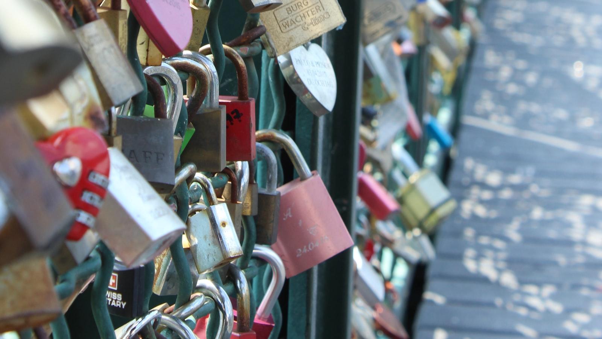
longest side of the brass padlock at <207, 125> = 5.6 centimetres.
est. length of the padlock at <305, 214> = 7.8 centimetres.
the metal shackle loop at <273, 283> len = 4.1 centimetres.
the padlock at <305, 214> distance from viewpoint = 71.6 centimetres.
